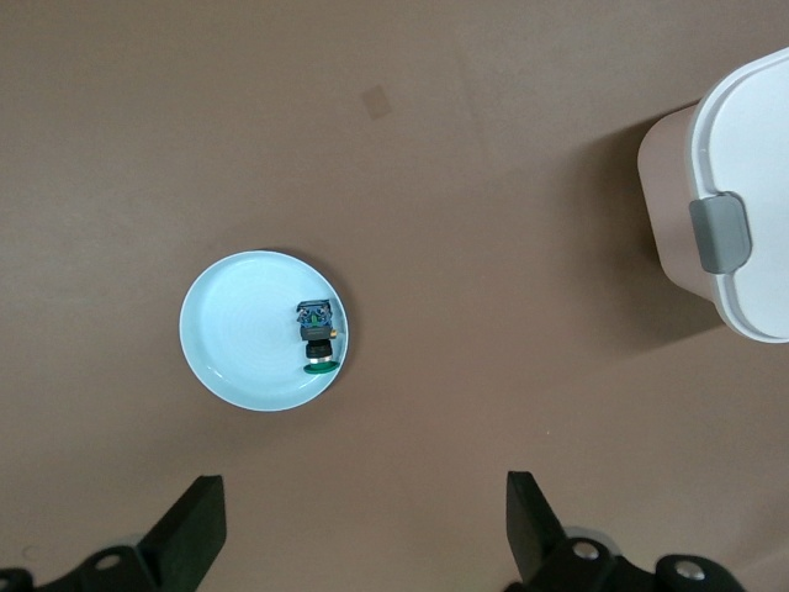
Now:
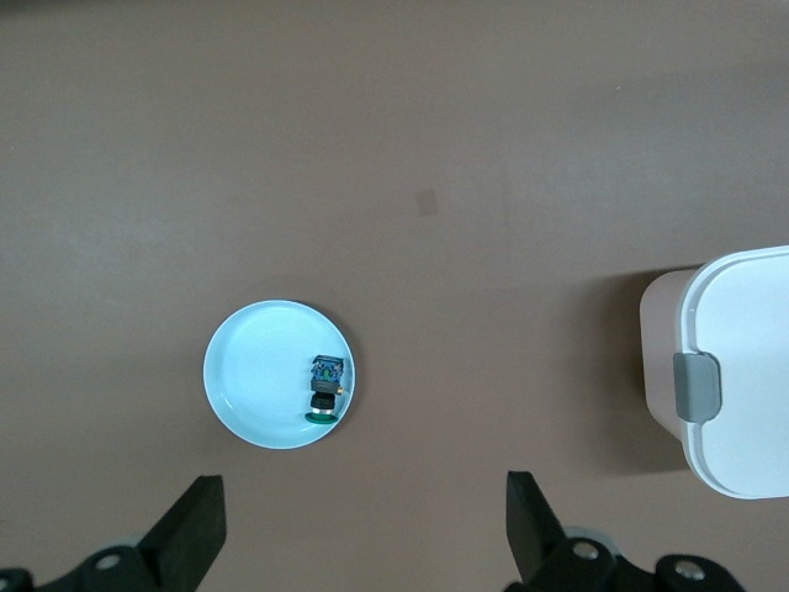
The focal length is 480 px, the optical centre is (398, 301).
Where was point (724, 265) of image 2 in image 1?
[732, 85]
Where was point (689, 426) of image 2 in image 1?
[719, 278]
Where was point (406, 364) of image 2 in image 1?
[397, 288]
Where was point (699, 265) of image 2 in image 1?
[698, 99]
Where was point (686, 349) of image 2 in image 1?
[703, 194]
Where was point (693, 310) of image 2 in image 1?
[705, 146]
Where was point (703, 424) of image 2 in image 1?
[734, 273]
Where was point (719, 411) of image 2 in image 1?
[750, 254]
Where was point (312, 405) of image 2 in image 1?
[308, 355]
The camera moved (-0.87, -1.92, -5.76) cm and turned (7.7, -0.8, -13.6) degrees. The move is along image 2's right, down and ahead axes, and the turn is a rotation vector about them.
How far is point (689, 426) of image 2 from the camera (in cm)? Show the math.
In image 1: (719, 278)
Lens distortion: small
Without the rotation = (719, 278) rotated by (-7.7, 0.8, 13.6) degrees = (722, 421)
Parallax in x = 722 − 689 = 33 px
Pixels from centre = 722 − 398 = 324 px
Depth = (focal length × move right − pixels from centre × move ahead) ÷ parallax = (480 × (-0.87) − 324 × (-5.76)) ÷ 33 = (-417.6 − (-1866.24)) ÷ 33 = 1448.64 ÷ 33 = 43.9 cm
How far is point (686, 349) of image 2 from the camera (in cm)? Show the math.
In image 1: (703, 194)
Lens distortion: small
Without the rotation = (703, 194) rotated by (-7.7, 0.8, 13.6) degrees = (718, 334)
Parallax in x = 718 − 686 = 32 px
Pixels from centre = 718 − 398 = 320 px
Depth = (focal length × move right − pixels from centre × move ahead) ÷ parallax = (480 × (-0.87) − 320 × (-5.76)) ÷ 32 = (-417.6 − (-1843.2)) ÷ 32 = 1425.6 ÷ 32 = 44.5 cm
